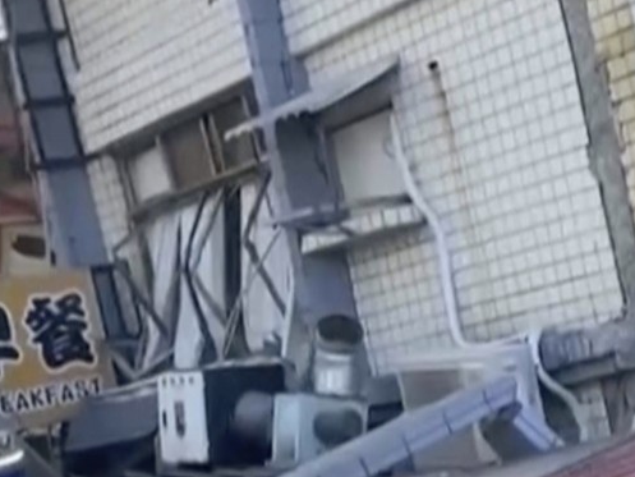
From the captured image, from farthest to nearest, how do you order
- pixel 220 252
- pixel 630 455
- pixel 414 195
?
pixel 220 252 > pixel 414 195 > pixel 630 455

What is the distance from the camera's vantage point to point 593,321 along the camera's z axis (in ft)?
33.4

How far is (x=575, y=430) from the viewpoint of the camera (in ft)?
34.1

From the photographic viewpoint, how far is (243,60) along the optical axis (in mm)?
12685

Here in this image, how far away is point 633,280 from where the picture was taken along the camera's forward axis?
9.90 m

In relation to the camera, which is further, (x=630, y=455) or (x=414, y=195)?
(x=414, y=195)

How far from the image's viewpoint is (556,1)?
1008cm

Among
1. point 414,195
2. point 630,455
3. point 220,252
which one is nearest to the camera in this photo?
point 630,455

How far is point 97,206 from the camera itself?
50.0 feet

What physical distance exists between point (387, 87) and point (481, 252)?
3.49 ft

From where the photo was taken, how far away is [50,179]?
15131mm

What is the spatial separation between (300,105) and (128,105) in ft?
10.0

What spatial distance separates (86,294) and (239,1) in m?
3.05

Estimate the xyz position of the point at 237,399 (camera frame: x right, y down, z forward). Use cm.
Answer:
(-44, 88, 1188)

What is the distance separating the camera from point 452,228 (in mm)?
11089

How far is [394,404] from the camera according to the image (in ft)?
37.5

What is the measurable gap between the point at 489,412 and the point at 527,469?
75 cm

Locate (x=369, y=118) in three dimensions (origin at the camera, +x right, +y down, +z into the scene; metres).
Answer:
(0.28, -0.64, 11.71)

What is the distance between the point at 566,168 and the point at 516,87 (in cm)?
51

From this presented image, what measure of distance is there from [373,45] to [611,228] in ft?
6.80

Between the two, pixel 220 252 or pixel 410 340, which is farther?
pixel 220 252

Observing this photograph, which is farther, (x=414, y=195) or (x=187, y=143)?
(x=187, y=143)

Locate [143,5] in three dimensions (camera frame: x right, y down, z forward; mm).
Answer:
(-1104, -1477, 13985)
